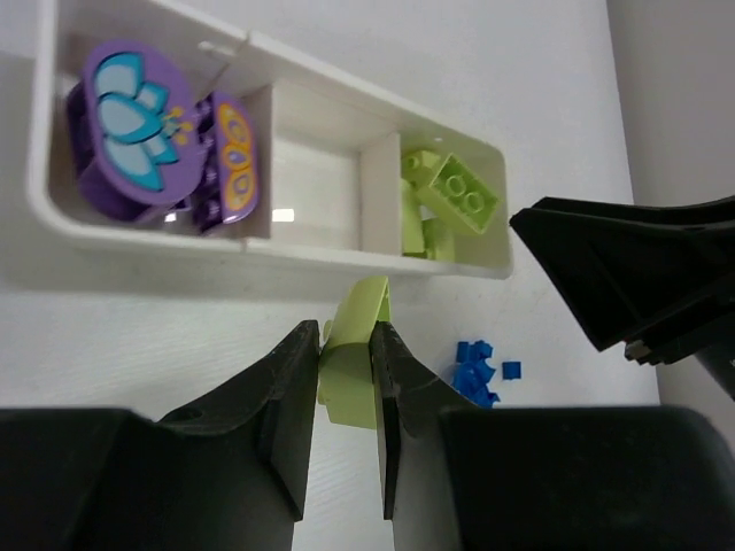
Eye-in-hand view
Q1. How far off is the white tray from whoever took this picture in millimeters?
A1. 274 millimeters.

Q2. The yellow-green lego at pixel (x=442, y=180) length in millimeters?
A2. 71 millimeters.

